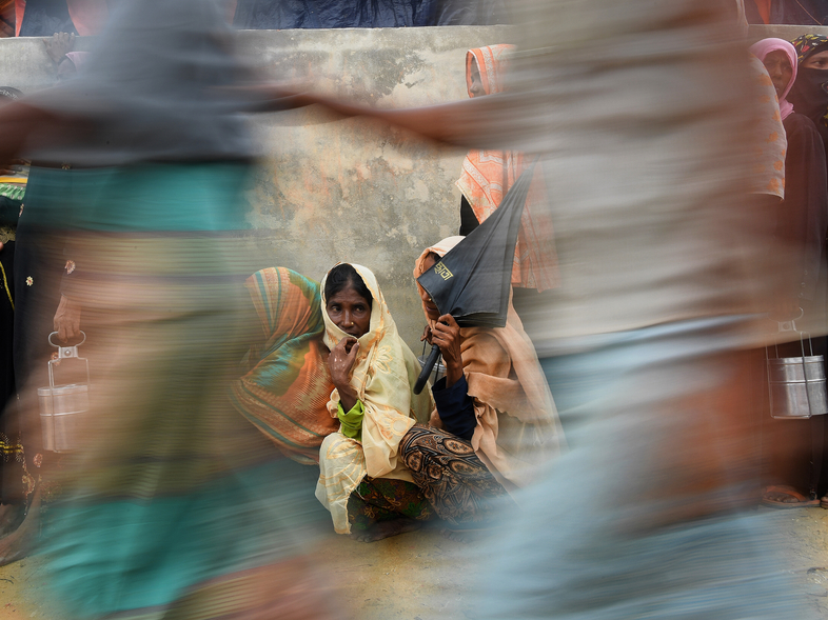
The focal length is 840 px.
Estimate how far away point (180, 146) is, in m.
1.212
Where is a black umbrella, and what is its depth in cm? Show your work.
Pixel: (477, 271)
Endpoints: (416, 393), (532, 163)
Apparent size = √((532 − 416)² + (393 − 163)²) = 258 px
True size ≈ 74.6 cm
Distance from the camera = focal length × true size / apparent size = 840 × 74.6 / 258 = 242.9 cm
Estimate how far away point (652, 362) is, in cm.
104.8
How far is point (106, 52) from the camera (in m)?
1.214
